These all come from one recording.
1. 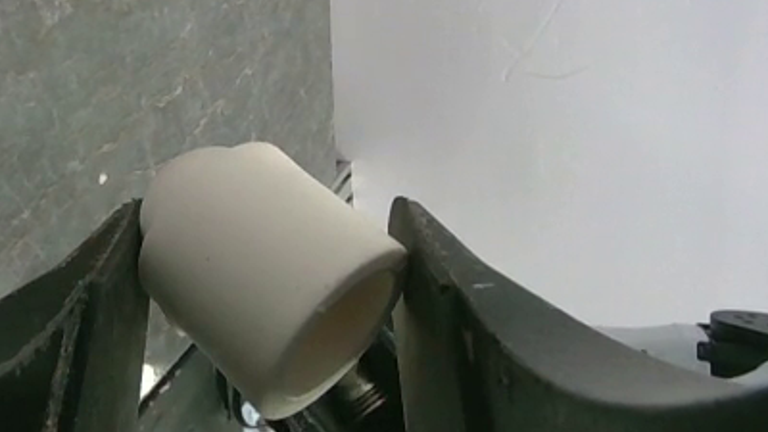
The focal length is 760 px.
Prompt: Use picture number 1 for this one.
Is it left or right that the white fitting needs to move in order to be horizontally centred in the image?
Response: Right

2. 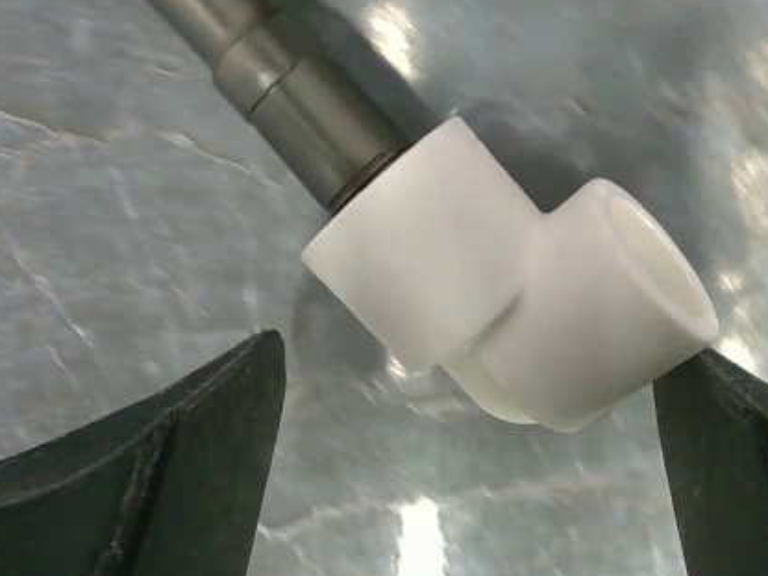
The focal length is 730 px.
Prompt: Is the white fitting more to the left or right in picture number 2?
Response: Right

